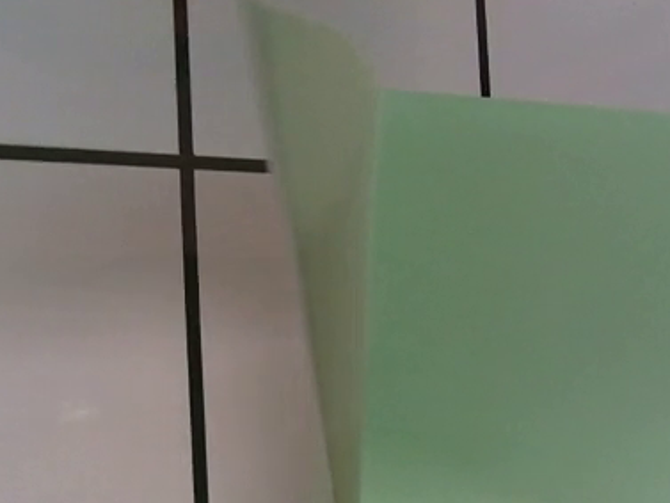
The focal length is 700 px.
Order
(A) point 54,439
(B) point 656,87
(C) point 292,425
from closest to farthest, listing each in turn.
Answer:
(A) point 54,439 < (C) point 292,425 < (B) point 656,87

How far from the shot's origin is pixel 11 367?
0.554 feet

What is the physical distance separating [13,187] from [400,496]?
0.132 metres

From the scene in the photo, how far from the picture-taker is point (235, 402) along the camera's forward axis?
190 millimetres

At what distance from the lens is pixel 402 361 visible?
0.200 m

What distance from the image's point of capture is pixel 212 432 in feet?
0.611

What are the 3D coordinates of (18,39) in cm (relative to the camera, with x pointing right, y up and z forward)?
(-7.9, 5.2, 18.1)

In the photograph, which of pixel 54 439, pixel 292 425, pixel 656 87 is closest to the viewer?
pixel 54 439

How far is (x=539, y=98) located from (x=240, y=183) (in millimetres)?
113

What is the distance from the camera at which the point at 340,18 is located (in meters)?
0.219

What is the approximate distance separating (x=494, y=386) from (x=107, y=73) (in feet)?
0.452

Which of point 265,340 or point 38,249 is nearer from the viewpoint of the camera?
point 38,249

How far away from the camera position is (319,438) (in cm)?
19.9

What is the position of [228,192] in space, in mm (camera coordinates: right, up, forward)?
(-29, 16, 198)

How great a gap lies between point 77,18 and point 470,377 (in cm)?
14.4

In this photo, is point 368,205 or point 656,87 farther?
point 656,87

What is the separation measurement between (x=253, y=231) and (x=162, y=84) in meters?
0.046

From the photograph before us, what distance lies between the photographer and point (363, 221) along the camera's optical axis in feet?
0.675

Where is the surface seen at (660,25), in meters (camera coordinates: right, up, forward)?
(0.125, 0.086, 0.277)

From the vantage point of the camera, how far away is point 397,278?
0.665 ft

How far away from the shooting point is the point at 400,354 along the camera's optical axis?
200mm

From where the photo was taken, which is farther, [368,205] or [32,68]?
[368,205]

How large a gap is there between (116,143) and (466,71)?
11.6 centimetres
